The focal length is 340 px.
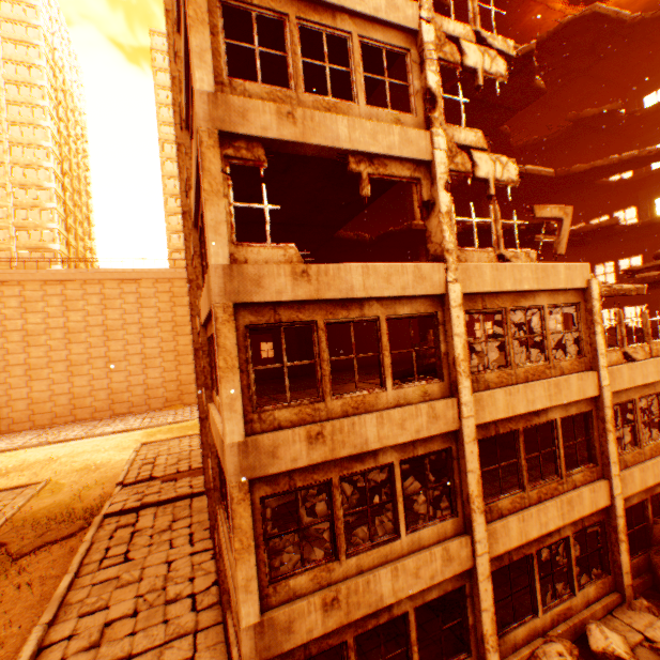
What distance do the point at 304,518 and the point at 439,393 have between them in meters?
4.92

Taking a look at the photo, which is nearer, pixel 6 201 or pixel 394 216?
pixel 394 216

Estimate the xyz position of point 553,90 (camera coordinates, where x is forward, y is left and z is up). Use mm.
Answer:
(19675, -12853, 13768)

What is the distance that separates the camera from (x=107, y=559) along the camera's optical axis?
13.8 meters

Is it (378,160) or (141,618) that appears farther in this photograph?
(141,618)

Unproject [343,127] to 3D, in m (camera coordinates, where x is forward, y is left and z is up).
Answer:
(6.90, -0.28, 4.06)

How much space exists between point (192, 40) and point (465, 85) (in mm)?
12845

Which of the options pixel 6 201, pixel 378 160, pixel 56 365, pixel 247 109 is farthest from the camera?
pixel 6 201

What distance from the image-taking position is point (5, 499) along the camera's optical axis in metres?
22.6

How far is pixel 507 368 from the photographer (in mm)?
8450

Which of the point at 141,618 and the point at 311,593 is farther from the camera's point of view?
the point at 141,618

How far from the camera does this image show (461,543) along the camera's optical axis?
7.38m

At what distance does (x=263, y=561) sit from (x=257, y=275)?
4.96 m

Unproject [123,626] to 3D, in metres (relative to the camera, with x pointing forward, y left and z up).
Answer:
(10.28, 6.20, -8.91)

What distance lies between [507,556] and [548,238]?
580 inches

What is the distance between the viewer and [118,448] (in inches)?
1189

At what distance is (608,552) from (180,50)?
19178 mm

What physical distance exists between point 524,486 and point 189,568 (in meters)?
12.0

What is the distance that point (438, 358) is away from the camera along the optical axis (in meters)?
7.66

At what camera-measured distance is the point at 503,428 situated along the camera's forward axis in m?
8.20

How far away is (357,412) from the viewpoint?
677 cm

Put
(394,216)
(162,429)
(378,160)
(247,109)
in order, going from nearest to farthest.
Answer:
(247,109) < (378,160) < (394,216) < (162,429)

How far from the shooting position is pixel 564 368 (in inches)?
361
